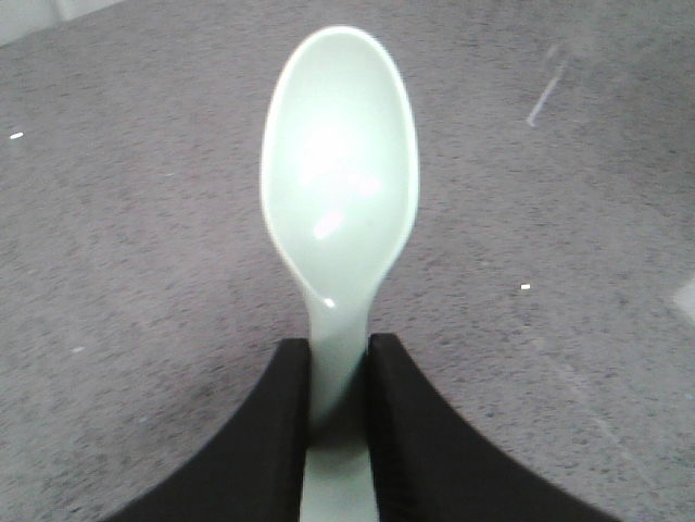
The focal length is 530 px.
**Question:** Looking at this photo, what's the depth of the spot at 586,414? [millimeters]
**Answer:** approx. 379 mm

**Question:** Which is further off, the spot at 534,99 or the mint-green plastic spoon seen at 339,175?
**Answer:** the spot at 534,99

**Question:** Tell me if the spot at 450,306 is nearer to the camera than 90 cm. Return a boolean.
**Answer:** true

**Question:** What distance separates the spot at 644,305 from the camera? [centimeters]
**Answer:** approx. 42.0 cm

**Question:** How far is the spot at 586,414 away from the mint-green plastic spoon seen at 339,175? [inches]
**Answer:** approx. 13.1 in

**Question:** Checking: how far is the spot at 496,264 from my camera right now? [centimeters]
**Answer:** approx. 42.3 cm

